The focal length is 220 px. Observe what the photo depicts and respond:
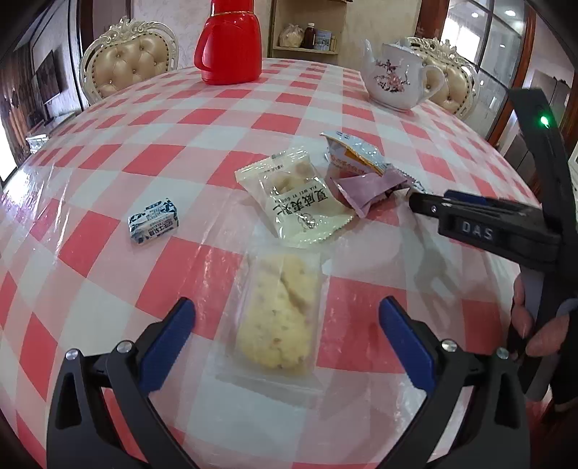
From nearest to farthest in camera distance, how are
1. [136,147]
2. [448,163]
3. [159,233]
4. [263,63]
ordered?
[159,233] → [136,147] → [448,163] → [263,63]

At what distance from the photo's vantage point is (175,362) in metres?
0.093

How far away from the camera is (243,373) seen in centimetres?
9.5

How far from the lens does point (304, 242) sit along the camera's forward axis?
0.147 meters

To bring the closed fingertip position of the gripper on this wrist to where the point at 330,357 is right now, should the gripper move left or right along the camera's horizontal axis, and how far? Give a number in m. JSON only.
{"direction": "right", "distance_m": 0.022}

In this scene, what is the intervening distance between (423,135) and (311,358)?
38.7 centimetres

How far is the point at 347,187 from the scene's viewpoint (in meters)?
0.161

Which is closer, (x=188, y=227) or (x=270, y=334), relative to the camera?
(x=270, y=334)

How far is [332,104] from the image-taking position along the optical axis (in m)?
0.325

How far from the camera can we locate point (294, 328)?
0.097m

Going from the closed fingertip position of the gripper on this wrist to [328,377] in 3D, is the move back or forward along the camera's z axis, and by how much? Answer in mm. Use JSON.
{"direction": "back", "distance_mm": 33}

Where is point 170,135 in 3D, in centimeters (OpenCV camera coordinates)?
(-14.6, -12.7, 22.8)

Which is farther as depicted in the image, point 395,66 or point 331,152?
point 395,66

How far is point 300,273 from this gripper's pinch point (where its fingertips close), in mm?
21

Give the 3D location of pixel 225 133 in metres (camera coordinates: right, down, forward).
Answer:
(-0.073, -0.121, 0.232)

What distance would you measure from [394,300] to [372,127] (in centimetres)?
27.5

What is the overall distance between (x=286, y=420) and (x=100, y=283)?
0.474 ft

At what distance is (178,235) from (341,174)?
0.148 meters

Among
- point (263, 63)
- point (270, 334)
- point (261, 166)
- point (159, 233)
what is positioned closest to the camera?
point (270, 334)

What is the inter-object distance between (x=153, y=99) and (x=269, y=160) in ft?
1.268

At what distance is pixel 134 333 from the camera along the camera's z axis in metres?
0.098

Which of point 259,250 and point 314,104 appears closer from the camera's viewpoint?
point 259,250

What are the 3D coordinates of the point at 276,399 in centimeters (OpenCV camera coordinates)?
(-0.6, 8.0, 8.9)

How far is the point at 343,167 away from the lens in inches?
7.05

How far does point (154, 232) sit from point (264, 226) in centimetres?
7.8

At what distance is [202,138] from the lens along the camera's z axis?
0.223 meters

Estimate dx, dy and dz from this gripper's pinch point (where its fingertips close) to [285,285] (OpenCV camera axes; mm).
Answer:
(-1, -10, -18)
